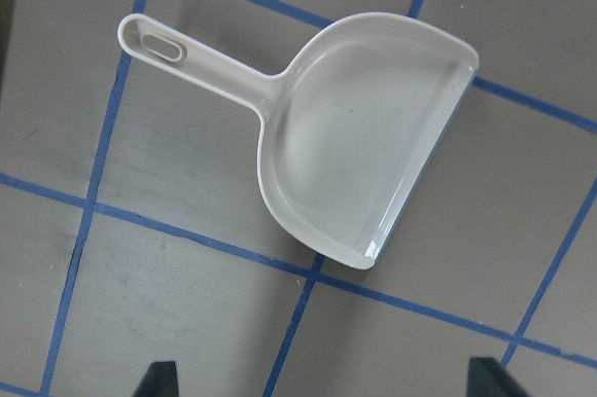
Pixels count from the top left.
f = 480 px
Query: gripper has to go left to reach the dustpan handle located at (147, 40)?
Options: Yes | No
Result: Yes
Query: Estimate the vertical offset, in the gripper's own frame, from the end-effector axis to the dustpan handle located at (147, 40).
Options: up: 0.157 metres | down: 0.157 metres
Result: up: 0.157 metres
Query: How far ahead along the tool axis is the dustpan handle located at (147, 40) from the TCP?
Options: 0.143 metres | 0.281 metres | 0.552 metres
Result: 0.281 metres
